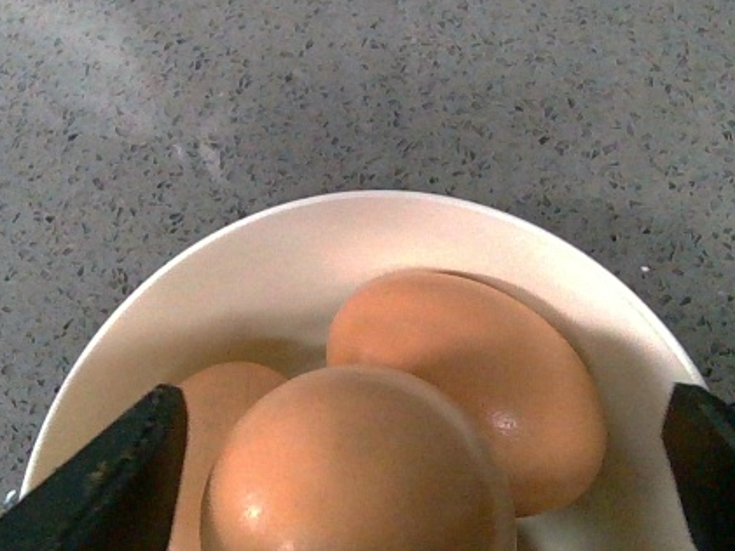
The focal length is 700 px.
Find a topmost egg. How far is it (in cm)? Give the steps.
Position in the image: (447, 328)
Edge pixels: (365, 284), (597, 471)
Span in pixels = sqrt((597 - 365)^2 + (471 - 284)^2) = 298 px
Physical span ≈ 5.4 cm
Depth = focal length * physical span / span in pixels = 700 * 5.4 / 298 = 12.7 cm
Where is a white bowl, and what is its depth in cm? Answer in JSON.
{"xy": [257, 292], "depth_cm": 14.0}
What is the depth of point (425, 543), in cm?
7.7
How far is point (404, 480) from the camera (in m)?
0.079
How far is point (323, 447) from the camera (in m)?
0.079
